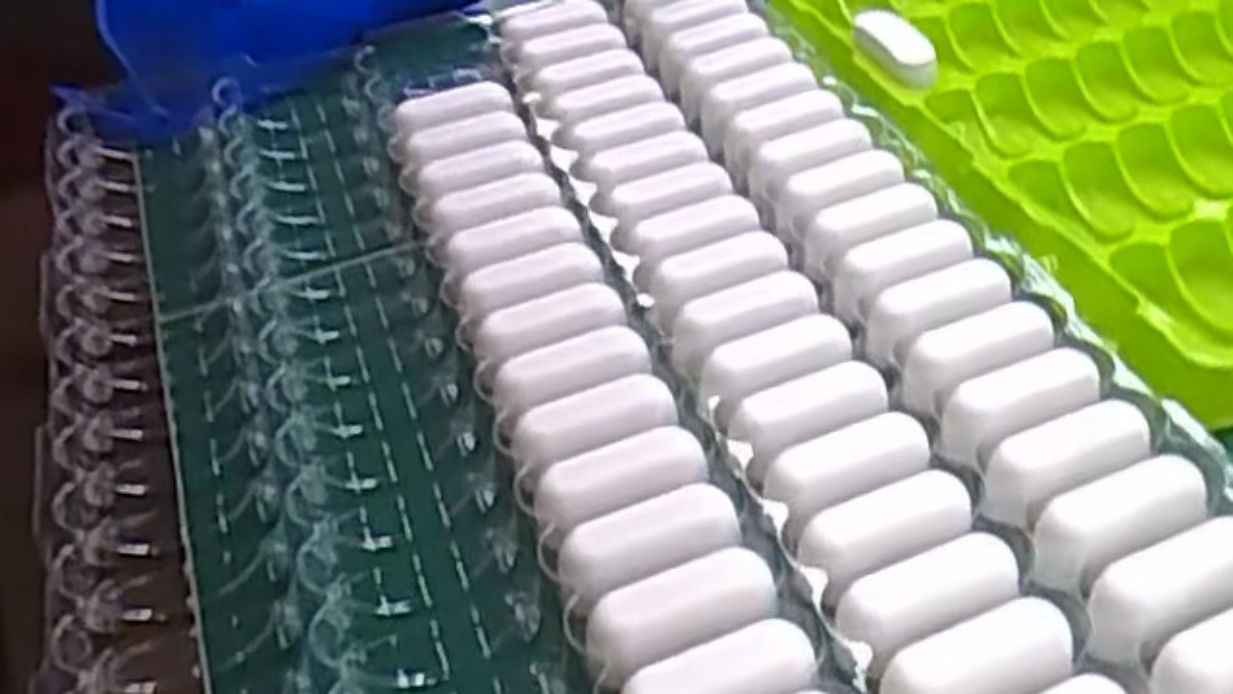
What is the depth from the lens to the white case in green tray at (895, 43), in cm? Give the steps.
Opposite edges: (855, 14), (935, 82)
Actual span across the view ≈ 5.5 cm
Apparent span = √((935 - 855)² + (82 - 14)²) = 105 px
Focal length ≈ 1220 px
Depth = focal length · actual span / apparent span = 1220 · 5.5 / 105 = 63.9 cm
